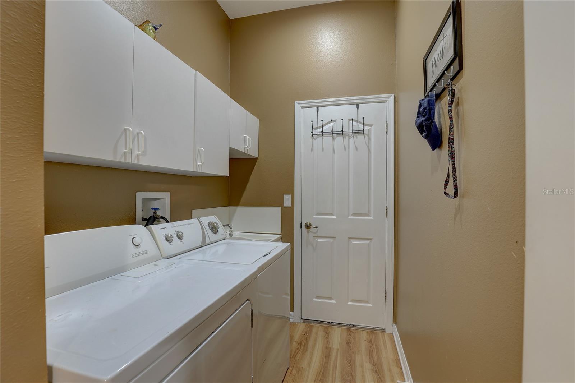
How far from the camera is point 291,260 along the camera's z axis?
2.46 meters

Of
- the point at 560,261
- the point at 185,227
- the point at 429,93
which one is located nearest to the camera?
the point at 560,261

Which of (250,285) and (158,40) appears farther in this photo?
(158,40)

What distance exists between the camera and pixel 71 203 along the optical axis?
3.67ft

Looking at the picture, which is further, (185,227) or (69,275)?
(185,227)

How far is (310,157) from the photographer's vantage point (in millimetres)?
2424

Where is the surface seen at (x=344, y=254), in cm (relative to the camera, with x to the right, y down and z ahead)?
(56, 62, 234)

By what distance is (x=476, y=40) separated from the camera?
751 millimetres

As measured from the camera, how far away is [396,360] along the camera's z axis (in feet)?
6.13

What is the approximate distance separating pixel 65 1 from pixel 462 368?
6.18ft

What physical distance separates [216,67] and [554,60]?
2.47 metres

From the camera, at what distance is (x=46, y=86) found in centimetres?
77

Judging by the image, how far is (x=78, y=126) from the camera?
2.88 ft

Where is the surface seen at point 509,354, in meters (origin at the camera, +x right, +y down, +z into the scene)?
(0.54, 0.40, 0.59)

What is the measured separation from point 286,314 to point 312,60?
233 cm

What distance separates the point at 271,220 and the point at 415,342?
1.54 m

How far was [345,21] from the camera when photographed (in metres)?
2.36

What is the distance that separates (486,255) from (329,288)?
185cm

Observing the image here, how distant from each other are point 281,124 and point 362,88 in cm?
86

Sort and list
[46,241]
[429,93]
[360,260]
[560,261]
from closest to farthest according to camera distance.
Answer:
[560,261], [46,241], [429,93], [360,260]

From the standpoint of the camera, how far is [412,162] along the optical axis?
1.66 metres

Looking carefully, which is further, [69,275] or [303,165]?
[303,165]

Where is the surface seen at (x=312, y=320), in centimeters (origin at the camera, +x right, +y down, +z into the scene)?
(25, 130, 241)
